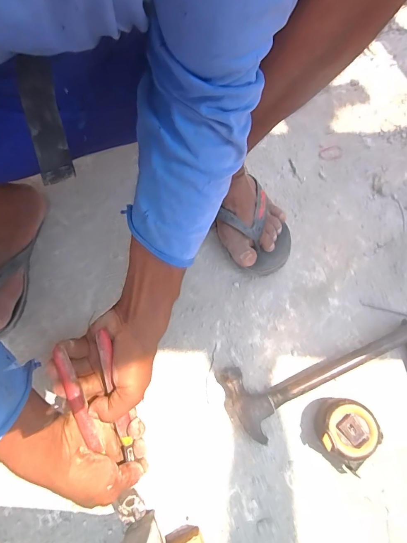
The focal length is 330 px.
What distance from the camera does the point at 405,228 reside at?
0.523 metres

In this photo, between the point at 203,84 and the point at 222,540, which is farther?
the point at 222,540

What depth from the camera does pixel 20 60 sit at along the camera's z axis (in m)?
0.219

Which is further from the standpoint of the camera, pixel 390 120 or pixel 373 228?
pixel 390 120

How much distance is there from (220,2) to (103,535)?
0.498 m

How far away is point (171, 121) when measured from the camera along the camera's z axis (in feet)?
0.828

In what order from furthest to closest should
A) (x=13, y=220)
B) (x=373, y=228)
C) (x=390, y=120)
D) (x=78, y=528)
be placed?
(x=390, y=120) > (x=373, y=228) > (x=13, y=220) > (x=78, y=528)

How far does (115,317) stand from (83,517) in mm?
252

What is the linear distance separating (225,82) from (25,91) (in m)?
0.135

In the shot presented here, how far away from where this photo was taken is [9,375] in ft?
0.920

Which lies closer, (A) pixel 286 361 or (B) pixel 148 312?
(B) pixel 148 312

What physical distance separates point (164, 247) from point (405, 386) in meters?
0.385

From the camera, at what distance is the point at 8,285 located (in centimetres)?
43.4

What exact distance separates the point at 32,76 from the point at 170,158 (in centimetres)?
10.6

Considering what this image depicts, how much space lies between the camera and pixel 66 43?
0.622 feet

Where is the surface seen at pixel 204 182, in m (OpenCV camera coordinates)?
(0.001, -0.071, 0.261)

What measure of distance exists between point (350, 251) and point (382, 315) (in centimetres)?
10.5

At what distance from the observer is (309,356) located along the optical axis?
45.2cm

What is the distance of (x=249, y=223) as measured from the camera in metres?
0.469

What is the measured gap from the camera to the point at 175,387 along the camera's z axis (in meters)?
0.435

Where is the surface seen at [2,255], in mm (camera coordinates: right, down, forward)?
(-262, -21, 427)

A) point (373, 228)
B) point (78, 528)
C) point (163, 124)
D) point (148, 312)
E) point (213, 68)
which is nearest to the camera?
point (213, 68)

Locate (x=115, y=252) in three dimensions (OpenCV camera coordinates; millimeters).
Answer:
(-136, -30, 509)
